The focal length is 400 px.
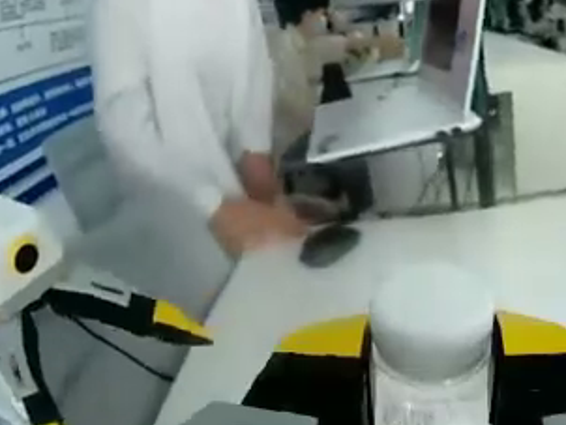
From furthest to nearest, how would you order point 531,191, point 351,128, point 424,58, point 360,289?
1. point 531,191
2. point 424,58
3. point 351,128
4. point 360,289

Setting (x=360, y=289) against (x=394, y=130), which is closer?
(x=360, y=289)

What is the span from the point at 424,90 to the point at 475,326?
735 mm

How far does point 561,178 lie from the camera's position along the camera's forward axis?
5.643 feet

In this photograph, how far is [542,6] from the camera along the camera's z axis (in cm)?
359.1

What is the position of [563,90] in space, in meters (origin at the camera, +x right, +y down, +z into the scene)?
(1.345, -0.576, 1.504)

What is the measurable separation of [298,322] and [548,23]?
5.117 metres

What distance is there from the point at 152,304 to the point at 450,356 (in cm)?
25.3

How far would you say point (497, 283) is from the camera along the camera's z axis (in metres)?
0.427

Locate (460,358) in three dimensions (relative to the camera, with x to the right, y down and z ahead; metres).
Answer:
(0.041, 0.039, 0.088)

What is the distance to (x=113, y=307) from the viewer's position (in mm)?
281

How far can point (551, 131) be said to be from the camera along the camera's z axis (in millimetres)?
1629

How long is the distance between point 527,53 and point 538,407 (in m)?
2.393

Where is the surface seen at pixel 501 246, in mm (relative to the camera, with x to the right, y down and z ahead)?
(294, 55, 485)

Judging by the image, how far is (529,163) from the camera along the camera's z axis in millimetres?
1751

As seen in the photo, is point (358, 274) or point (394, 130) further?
point (394, 130)

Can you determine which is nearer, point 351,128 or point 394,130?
point 394,130

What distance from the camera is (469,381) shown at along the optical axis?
3.73 inches

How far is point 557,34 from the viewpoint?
3651 mm

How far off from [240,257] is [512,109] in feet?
5.415

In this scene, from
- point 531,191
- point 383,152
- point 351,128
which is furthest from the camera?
point 531,191

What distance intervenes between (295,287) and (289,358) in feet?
1.523

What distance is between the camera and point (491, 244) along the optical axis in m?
0.498
